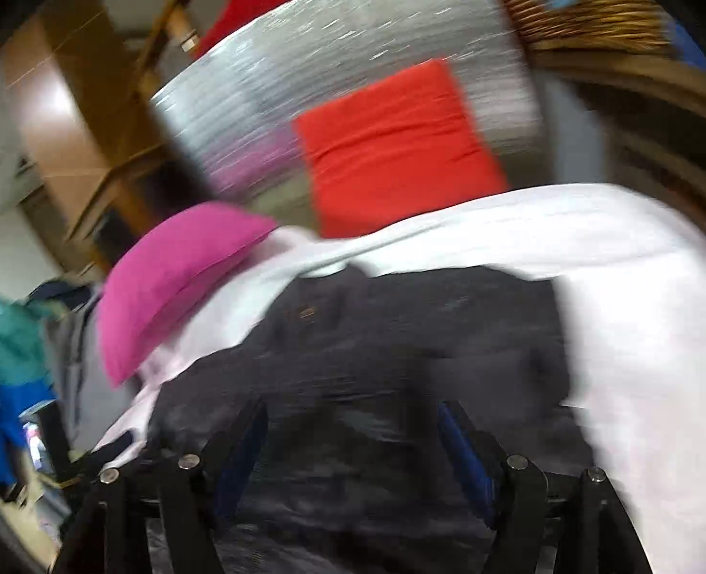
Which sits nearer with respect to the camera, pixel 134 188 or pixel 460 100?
pixel 460 100

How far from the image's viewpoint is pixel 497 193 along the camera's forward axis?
49.1cm

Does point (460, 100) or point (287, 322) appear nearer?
point (287, 322)

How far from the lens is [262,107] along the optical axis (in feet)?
2.144

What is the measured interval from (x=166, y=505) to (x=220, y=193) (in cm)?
92.4

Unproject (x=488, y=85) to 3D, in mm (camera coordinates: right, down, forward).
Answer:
(315, -492, 533)

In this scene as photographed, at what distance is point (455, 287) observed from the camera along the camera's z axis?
28.6 cm

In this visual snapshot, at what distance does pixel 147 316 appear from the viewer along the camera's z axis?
35.7cm

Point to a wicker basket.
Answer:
(581, 12)

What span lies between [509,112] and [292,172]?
596 mm

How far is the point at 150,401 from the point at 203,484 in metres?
0.537

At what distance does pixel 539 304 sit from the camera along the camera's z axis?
0.214 meters

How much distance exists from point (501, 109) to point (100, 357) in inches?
42.39

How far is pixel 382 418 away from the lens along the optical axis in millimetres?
202

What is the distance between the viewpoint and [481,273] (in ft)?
0.918

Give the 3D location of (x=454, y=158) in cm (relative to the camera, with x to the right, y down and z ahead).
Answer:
(19.0, -24.8, 50.5)

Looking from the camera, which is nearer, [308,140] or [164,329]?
[164,329]

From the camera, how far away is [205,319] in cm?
44.1
